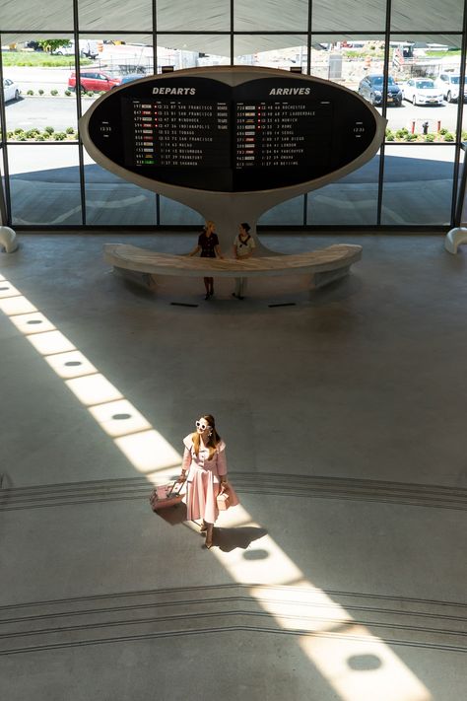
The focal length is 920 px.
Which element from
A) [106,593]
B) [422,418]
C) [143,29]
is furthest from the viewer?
[143,29]

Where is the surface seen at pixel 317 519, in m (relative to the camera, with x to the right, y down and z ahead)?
(0.75, 1.51, 8.23)

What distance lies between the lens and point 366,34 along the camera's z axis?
1875 cm

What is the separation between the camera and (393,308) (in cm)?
1436

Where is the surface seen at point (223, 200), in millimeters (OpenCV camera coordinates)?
(-173, -2510, 15445)

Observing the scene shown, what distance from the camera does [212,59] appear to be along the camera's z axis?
1894 centimetres

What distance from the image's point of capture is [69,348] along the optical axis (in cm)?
1253

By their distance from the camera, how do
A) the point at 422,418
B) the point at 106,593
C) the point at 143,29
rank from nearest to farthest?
1. the point at 106,593
2. the point at 422,418
3. the point at 143,29

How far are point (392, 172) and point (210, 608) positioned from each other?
14680 millimetres

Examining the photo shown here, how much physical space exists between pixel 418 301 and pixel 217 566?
8.25m

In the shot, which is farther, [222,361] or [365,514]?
[222,361]

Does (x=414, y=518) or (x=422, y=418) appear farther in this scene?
(x=422, y=418)

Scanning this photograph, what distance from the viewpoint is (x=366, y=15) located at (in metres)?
18.7

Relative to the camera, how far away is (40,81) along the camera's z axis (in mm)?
19094

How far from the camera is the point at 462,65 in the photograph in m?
18.8

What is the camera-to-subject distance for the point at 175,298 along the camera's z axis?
14930 millimetres

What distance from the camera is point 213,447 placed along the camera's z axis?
7.48 meters

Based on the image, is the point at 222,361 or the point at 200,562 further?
the point at 222,361

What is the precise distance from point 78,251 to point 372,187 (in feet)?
21.7

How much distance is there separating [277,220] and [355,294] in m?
5.42

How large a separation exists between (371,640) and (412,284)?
9850mm

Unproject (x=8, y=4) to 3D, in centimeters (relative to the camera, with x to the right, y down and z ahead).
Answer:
(-450, -692, 1844)

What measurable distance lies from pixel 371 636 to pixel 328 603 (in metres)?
0.48
